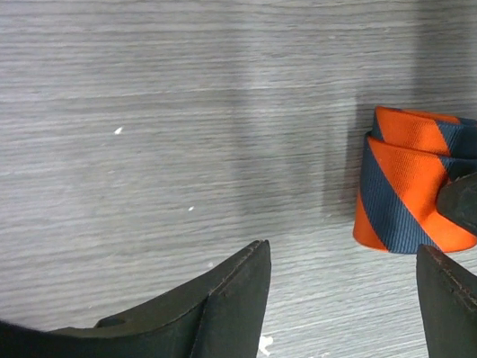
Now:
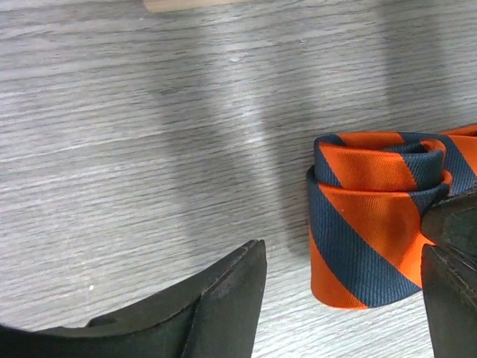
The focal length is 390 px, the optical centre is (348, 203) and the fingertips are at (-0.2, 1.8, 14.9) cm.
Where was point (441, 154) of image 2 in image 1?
out of view
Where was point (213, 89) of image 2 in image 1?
[311, 58]
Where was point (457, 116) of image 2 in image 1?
out of view
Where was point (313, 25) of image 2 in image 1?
[397, 17]
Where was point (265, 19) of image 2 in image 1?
[360, 7]
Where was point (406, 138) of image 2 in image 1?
[462, 121]
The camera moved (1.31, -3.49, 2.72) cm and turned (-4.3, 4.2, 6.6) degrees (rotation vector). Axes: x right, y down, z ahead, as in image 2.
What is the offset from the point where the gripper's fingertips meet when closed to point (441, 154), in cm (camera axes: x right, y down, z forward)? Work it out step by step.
Same point in image 1: out of view, so can't triangulate
Depth by eye ≈ 15.6 cm
Right of the camera = (x − centre x) × depth / focal length = (441 − 348) × 15.6 / 390 = 3.7 cm
Down from the camera = (y − centre y) × depth / focal length = (154 − 203) × 15.6 / 390 = -2.0 cm
Offset = (right, down, depth) − fingertips = (3.7, -2.0, 15.6) − (-0.2, 1.8, 14.9) = (3.9, -3.8, 0.7) cm
Between the fingers? no
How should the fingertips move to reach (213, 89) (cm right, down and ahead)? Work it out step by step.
Same point in image 1: (311, 58)
Lens distortion: small
Corrected for the turn = (311, 58) rotated by (4.3, -4.2, -6.6) degrees = (261, 29)
Disparity in y = 29 − 89 = -60 px
Pixels from centre = 29 − 203 = -174 px
Depth = (focal length × move down − pixels from centre × move ahead) / disparity = (390 × (-3.49) − (-174) × 2.72) / (-60) = (-1361.1 − (-473.28)) / (-60) = -887.82 / (-60) = 14.8 cm
Right of the camera = (x − centre x) × depth / focal length = (213 − 348) × 14.8 / 390 = -5.1 cm
Down from the camera = (y − centre y) × depth / focal length = (89 − 203) × 14.8 / 390 = -4.3 cm
Offset = (right, down, depth) − fingertips = (-5.1, -4.3, 14.8) − (-0.2, 1.8, 14.9) = (-4.9, -6.1, -0.1) cm
Between the fingers? no
